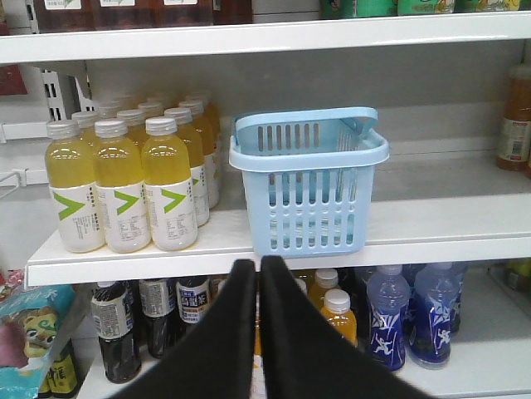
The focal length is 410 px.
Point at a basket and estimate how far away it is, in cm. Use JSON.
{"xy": [307, 162], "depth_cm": 47.2}
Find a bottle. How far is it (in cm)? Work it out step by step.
Position in the image: (69, 155)
Endpoints: (63, 120), (82, 252)
Apparent size = √((82 - 63)² + (252 - 120)²) = 133 px
Physical size ≈ 18.5 cm
Depth = focal length × physical size / apparent size = 410 × 18.5 / 133 = 57.0 cm
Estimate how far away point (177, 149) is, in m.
0.544
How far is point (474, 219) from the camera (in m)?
0.630
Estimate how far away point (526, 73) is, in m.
0.748
